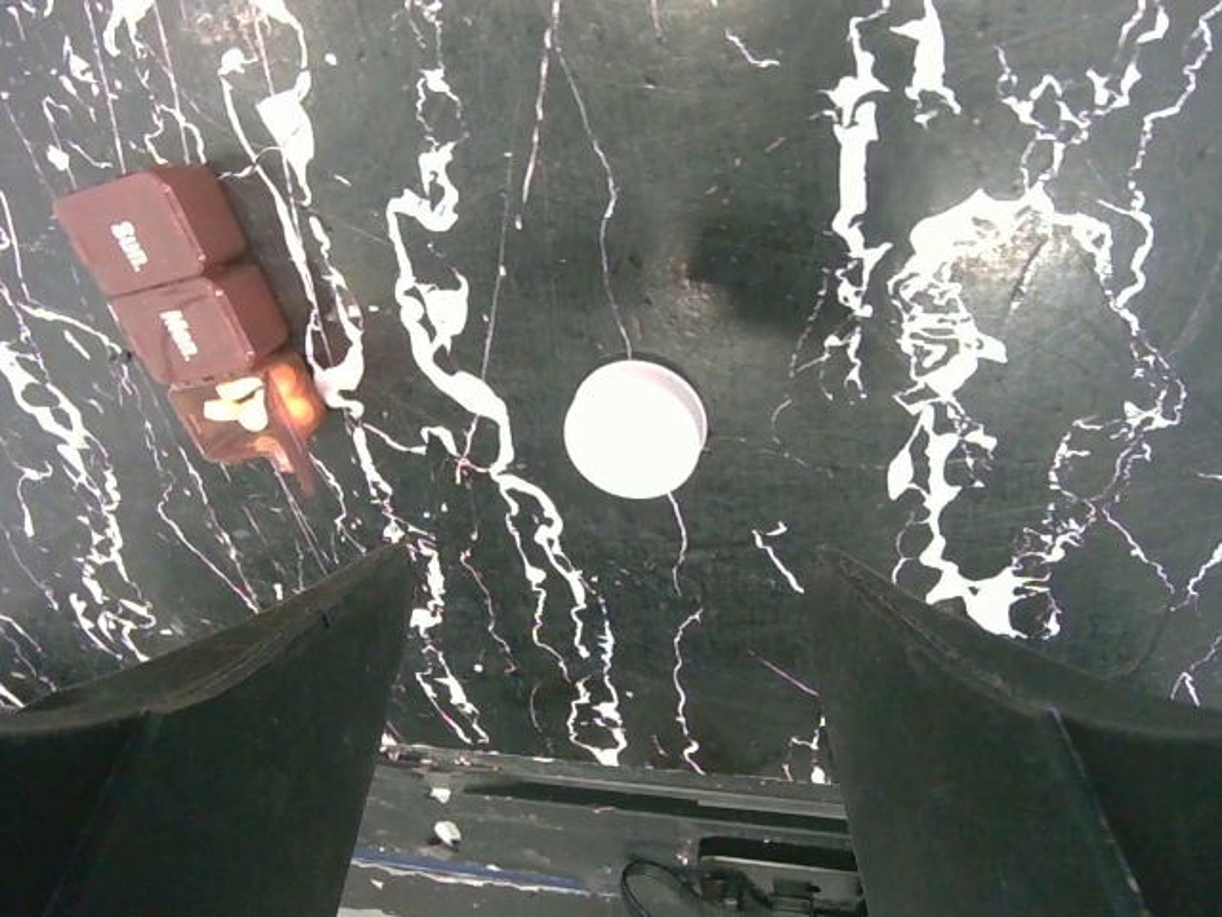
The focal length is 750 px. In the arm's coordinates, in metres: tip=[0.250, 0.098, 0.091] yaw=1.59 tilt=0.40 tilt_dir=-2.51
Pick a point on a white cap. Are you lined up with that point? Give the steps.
White cap: at (638, 421)
Going straight down, the gripper lands at: (665, 416)
Offset right in the picture ≈ -0.008 m
Offset up in the picture ≈ -0.003 m
Picture right, in the arm's axes = (cos(yaw), sin(yaw)) = (cos(1.59), sin(1.59)) = (-0.019, 1.000)
Picture up, in the arm's axes = (-sin(yaw), cos(yaw)) = (-1.000, -0.019)
Move = offset right · picture right + offset up · picture up = -0.008 · (-0.019, 1.000) + (-0.003) · (-1.000, -0.019) = (0.003, -0.008) m
Target = tip + move = (0.250, 0.098) + (0.003, -0.008) = (0.253, 0.090) m
Length of the move = √(0.003² + (-0.008)²) = 0.009 m
Lined up (within 0.02 m)? 0.009 < 0.02, so yes
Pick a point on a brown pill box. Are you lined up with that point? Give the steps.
Brown pill box: at (149, 228)
Going straight down, the gripper lands at: (665, 416)
Offset right in the picture ≈ -0.139 m
Offset up in the picture ≈ 0.047 m
Picture right, in the arm's axes = (cos(yaw), sin(yaw)) = (cos(1.59), sin(1.59)) = (-0.019, 1.000)
Picture up, in the arm's axes = (-sin(yaw), cos(yaw)) = (-1.000, -0.019)
Move = offset right · picture right + offset up · picture up = -0.139 · (-0.019, 1.000) + 0.047 · (-1.000, -0.019) = (-0.044, -0.140) m
Target = tip + move = (0.250, 0.098) + (-0.044, -0.140) = (0.206, -0.042) m
Length of the move = √((-0.044)² + (-0.140)²) = 0.147 m
Lined up (within 0.02 m)? 0.147 ≥ 0.02, so no
